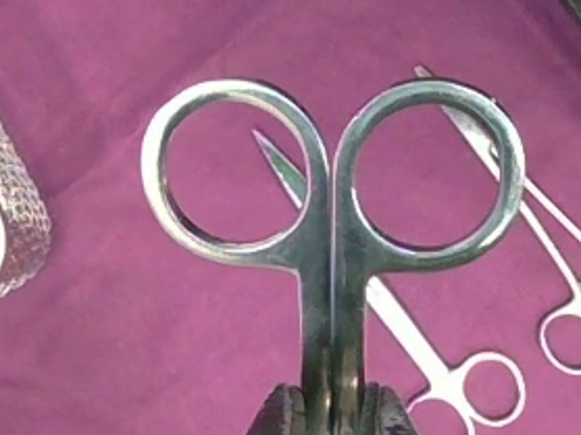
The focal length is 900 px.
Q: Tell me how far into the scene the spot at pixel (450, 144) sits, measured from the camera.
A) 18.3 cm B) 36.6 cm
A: B
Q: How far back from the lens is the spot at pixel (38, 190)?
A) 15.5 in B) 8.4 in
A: A
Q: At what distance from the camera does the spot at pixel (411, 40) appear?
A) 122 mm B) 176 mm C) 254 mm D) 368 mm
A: D
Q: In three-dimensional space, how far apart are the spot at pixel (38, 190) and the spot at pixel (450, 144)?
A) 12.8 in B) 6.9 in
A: B
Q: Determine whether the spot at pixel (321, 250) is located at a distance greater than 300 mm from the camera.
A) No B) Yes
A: A
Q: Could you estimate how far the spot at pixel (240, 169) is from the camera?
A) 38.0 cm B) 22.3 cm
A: A
